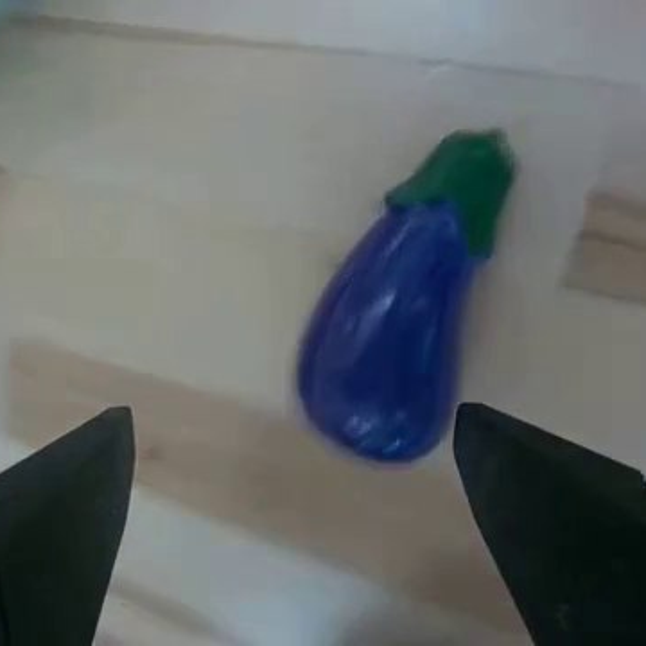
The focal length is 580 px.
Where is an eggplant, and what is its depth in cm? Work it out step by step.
Pixel: (393, 332)
Edge pixels: (356, 454), (438, 144)
Apparent size = sqrt((438 - 356)**2 + (454 - 144)**2) = 321 px
Actual size ~ 7.0 cm
Depth = focal length * actual size / apparent size = 580 * 7.0 / 321 = 12.6 cm
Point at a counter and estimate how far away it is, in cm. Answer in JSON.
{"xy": [113, 162], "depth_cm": 16.5}
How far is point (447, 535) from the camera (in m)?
0.152
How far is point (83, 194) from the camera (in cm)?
17.0
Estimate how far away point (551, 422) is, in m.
0.137
